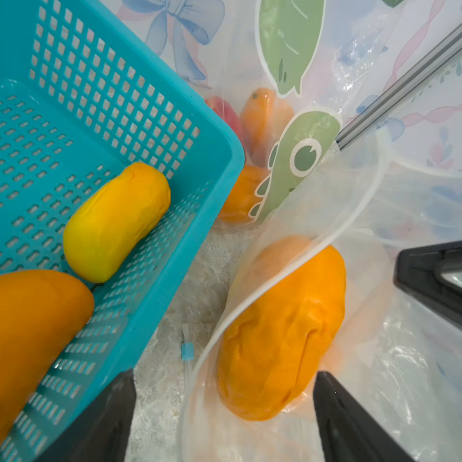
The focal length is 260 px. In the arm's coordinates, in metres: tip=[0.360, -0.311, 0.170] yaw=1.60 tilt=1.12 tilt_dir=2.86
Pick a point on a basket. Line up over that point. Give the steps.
Basket: at (17, 98)
Going straight down, the gripper lands at: (123, 396)
Offset right in the image ≈ -0.154 m
Offset up in the image ≈ 0.238 m
Image right, in the arm's axes = (cos(yaw), sin(yaw)) = (cos(1.60), sin(1.60)) = (-0.029, 1.000)
Image up, in the arm's axes = (-sin(yaw), cos(yaw)) = (-1.000, -0.029)
Move = offset right × image right + offset up × image up = -0.154 × (-0.029, 1.000) + 0.238 × (-1.000, -0.029) = (-0.234, -0.161) m
New position = tip + move = (0.360, -0.311) + (-0.234, -0.161) = (0.126, -0.472) m
Length of the move = √((-0.234)² + (-0.161)²) = 0.284 m
Lined up before moving (within 0.02 m)? 0.284 ≥ 0.02, so no
